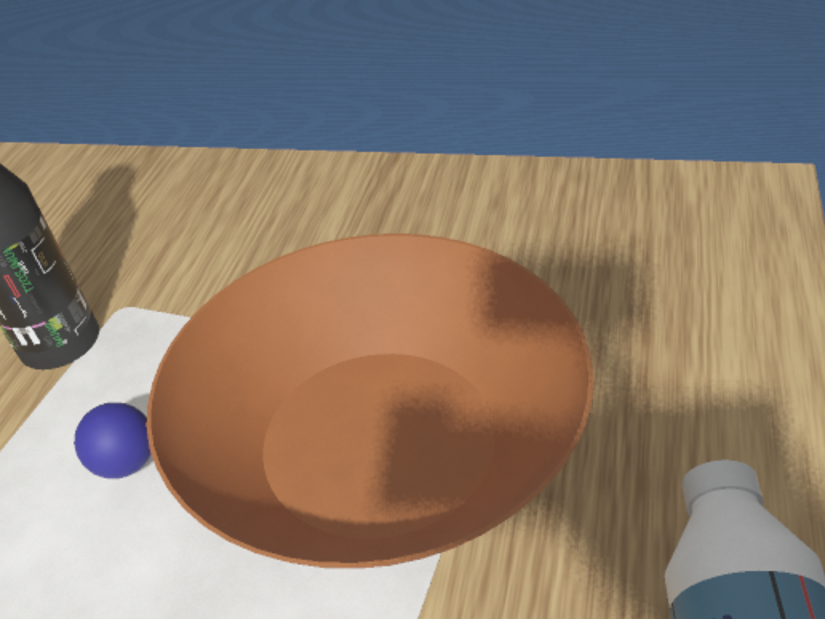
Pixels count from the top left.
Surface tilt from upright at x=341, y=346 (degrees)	46
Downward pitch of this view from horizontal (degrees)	42
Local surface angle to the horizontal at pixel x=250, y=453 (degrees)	44
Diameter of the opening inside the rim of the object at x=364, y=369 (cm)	20.6
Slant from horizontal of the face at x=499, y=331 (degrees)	48
